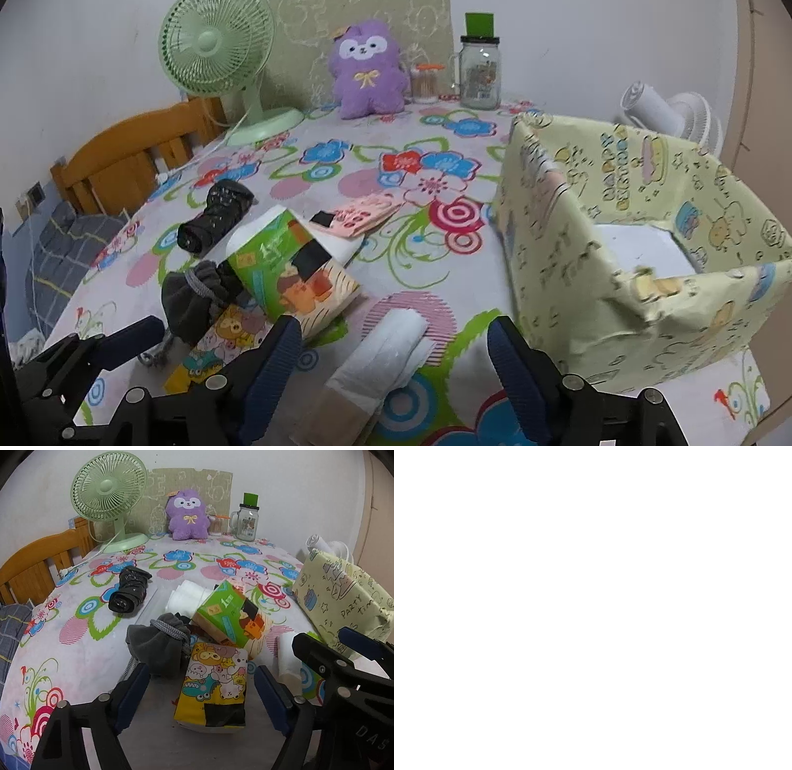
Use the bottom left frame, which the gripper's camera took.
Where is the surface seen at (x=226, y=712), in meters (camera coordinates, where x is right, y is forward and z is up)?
(0.020, 0.095, -0.072)

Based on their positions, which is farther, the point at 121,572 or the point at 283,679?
the point at 121,572

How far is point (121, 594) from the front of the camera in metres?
0.183

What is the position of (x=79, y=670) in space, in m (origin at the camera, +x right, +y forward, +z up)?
(-0.132, 0.136, -0.063)

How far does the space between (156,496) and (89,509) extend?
28.6 cm

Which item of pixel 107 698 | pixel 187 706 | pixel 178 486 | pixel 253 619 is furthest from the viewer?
pixel 178 486

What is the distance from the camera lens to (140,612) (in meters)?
0.211

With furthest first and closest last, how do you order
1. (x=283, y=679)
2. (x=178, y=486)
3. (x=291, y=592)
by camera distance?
(x=178, y=486) > (x=291, y=592) > (x=283, y=679)

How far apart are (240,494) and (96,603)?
0.658 meters

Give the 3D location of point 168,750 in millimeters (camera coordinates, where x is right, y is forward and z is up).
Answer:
(-23, 88, -107)

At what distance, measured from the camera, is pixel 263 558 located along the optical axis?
398mm

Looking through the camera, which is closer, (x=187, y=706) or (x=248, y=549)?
(x=187, y=706)

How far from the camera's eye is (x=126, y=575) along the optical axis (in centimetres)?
22.9

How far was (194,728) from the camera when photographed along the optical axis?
9.5 centimetres

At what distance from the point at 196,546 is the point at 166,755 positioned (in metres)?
0.459

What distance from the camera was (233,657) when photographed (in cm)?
13.3

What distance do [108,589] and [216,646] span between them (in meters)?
0.222

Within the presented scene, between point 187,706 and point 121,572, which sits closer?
point 187,706

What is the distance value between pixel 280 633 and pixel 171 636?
0.140 metres

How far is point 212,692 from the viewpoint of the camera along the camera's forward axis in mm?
107

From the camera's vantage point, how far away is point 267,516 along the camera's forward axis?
0.602 meters

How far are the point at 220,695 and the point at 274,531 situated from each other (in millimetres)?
794

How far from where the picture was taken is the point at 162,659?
125 millimetres
